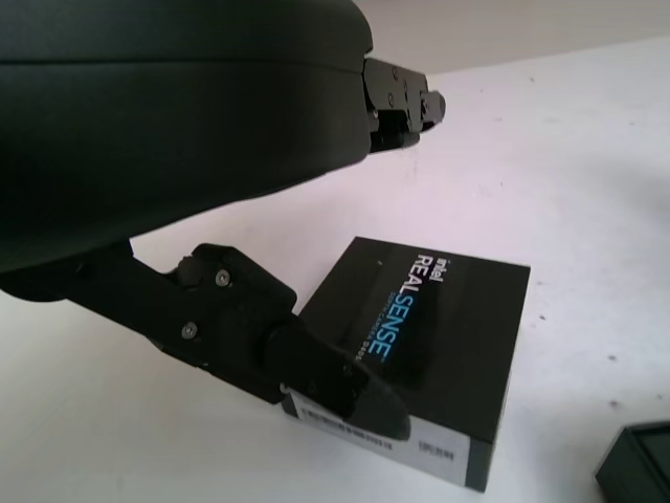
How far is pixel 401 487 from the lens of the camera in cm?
14.1

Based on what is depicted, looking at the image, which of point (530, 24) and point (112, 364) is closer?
point (112, 364)

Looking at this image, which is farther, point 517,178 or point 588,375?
point 517,178

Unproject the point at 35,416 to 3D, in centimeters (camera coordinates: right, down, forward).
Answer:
(-14.4, 8.1, 19.5)

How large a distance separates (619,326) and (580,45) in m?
0.27

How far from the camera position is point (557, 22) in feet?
1.07

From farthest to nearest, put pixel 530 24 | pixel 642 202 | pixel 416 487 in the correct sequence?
pixel 530 24 → pixel 642 202 → pixel 416 487

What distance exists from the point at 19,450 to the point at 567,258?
26.8 cm

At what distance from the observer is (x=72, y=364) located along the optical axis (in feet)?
0.70

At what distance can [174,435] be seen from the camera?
6.85 inches

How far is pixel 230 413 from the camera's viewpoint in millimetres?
175

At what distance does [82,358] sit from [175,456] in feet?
0.28

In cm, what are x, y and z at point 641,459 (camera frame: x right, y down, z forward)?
(8.6, 5.9, 11.4)

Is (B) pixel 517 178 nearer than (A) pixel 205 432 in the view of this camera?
No

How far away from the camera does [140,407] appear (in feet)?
0.61

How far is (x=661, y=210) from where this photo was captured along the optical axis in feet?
0.65

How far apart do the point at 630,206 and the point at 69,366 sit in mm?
298

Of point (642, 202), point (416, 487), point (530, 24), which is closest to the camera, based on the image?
point (416, 487)

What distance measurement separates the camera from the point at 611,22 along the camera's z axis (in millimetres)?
319

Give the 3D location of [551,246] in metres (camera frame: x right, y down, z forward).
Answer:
(0.107, 0.000, 0.201)

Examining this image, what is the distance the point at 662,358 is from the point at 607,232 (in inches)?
2.60

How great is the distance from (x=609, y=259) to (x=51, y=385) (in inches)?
10.95

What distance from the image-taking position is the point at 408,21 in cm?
33.7
